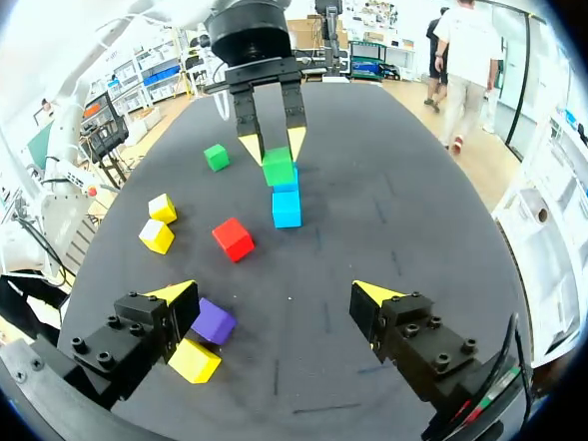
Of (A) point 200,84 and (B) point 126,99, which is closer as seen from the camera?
(A) point 200,84

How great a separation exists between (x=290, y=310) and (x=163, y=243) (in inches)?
6.73

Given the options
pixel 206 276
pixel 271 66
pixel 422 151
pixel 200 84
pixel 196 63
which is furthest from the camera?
pixel 200 84

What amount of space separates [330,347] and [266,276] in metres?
0.096

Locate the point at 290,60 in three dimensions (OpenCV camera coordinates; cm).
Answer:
(-0.2, -16.1, 16.7)

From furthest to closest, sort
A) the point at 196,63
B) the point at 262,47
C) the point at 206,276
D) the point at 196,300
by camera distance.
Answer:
the point at 196,63 > the point at 206,276 > the point at 262,47 > the point at 196,300

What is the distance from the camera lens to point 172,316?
70 millimetres

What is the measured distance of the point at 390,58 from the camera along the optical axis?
2.967 m

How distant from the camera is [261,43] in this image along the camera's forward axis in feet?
0.434

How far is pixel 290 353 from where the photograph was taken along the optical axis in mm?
160

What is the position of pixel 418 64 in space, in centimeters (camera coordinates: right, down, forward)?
(274.2, -326.3, 296.8)

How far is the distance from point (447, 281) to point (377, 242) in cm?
9.8

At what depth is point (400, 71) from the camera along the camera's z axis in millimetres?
3042

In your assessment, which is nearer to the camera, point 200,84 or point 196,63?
point 196,63

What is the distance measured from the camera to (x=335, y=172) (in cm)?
30.4

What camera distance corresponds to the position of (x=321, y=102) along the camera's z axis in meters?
0.487

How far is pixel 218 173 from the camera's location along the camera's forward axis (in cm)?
32.4

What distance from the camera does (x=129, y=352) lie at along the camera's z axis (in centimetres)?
3.7

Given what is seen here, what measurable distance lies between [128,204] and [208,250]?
22.3 cm

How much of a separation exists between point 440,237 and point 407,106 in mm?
2900

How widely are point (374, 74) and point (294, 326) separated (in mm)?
4300

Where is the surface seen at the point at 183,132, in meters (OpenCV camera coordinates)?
(-0.280, -0.224, 0.450)

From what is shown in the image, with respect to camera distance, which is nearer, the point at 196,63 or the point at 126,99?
the point at 196,63
